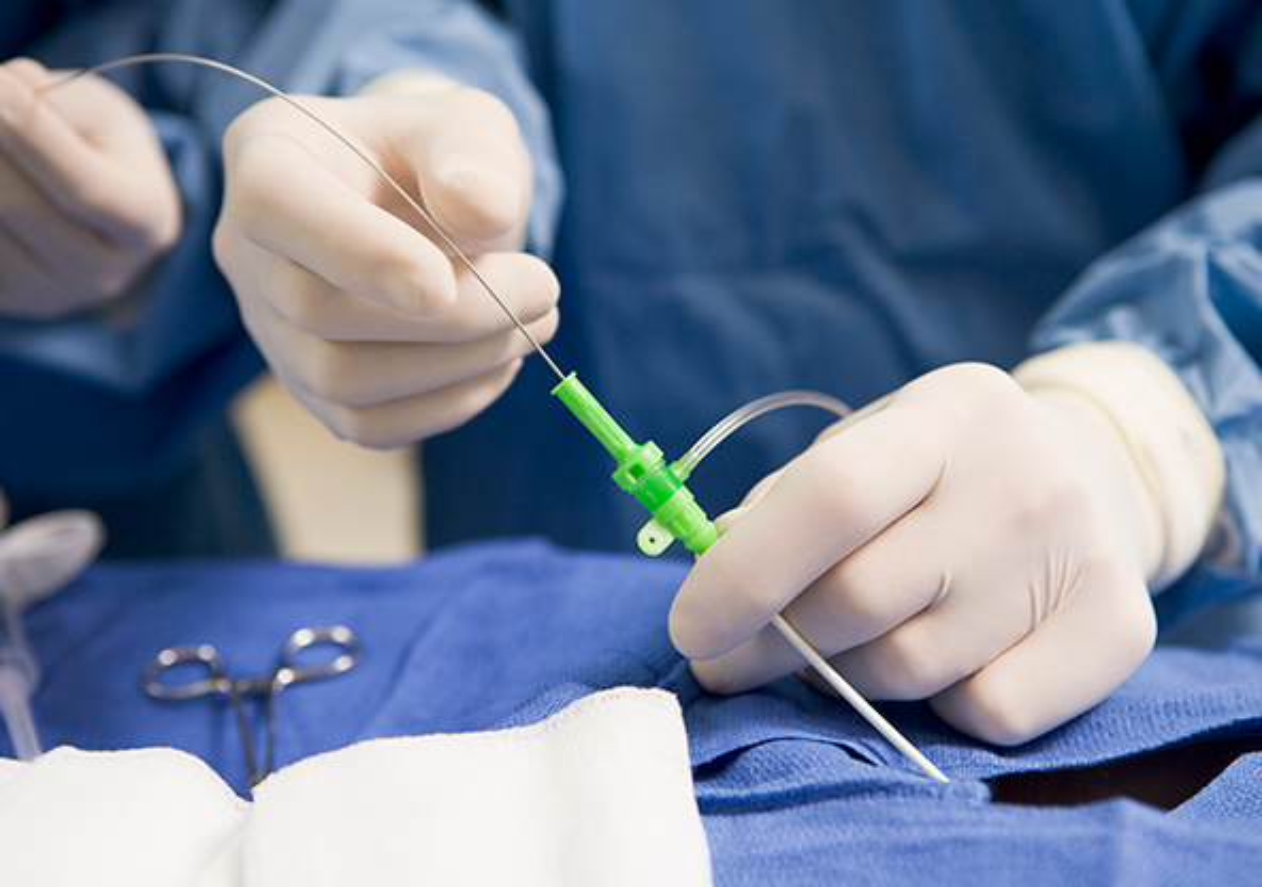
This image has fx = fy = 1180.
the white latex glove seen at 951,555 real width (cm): 9.9
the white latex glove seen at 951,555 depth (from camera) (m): 0.317
